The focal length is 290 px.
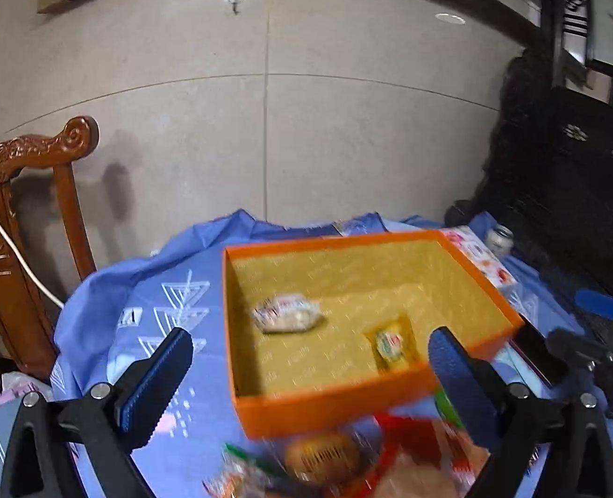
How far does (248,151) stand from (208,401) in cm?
40.4

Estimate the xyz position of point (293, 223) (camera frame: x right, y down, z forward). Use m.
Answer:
(-0.026, -0.053, 0.586)

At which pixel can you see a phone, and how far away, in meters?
(537,354), 0.344 meters

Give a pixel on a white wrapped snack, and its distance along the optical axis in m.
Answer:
[288, 314], 0.370 m

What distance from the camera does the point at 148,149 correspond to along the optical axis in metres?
0.437

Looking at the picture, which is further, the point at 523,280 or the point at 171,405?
the point at 523,280

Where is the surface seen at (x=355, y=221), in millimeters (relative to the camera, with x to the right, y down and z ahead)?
(103, -58, 601)

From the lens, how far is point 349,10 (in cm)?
36.2

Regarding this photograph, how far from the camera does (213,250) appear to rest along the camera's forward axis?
54.8 centimetres

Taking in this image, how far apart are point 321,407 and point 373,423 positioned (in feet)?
0.363

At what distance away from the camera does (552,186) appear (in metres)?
0.441

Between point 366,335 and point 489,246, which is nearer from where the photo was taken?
point 366,335

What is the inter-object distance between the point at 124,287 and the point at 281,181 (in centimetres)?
34.9

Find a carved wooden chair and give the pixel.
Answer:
(11,232)

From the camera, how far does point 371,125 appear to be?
0.496m

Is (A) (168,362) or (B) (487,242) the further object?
(B) (487,242)

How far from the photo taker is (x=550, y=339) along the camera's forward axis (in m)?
0.364

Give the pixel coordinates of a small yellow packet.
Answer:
(392, 345)

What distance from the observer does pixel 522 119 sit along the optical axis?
434 mm

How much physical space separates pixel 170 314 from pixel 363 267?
1.032 ft

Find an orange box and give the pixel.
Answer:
[329,410]

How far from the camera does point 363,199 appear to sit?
58.7 cm
